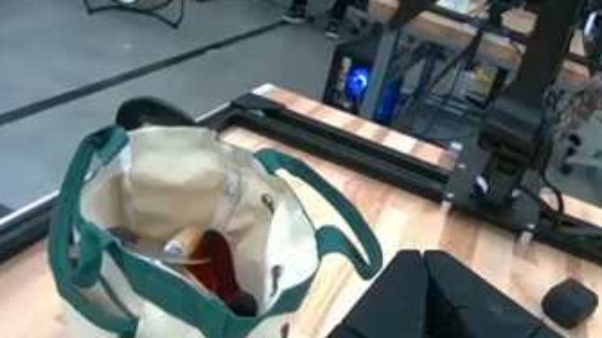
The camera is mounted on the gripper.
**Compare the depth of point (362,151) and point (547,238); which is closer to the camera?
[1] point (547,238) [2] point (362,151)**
[1]

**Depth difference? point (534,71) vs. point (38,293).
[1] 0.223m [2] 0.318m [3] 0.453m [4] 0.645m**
[1]

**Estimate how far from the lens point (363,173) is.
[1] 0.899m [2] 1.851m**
[1]

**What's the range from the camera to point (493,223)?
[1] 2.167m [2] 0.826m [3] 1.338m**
[2]

